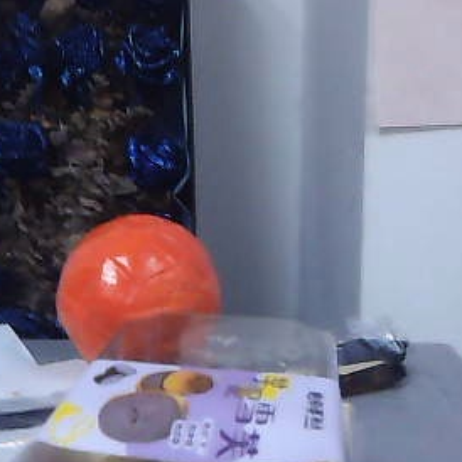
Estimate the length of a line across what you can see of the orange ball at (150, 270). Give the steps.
True size ≈ 7.5 cm
Edges: (56, 305), (206, 250)
Size in the image = sqrt((206 - 56)^2 + (305 - 250)^2) = 160 px
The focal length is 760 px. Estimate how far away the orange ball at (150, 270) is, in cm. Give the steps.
Depth = focal length * true size / size in the image = 760 * 7.5 / 160 = 35.6 cm
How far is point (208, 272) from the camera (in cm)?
35.3
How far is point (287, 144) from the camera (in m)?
0.727
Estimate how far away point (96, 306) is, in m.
0.339
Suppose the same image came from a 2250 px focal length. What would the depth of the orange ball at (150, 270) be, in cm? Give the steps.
Depth = focal length * true size / size in the image = 2250 * 7.5 / 160 = 105.5 cm
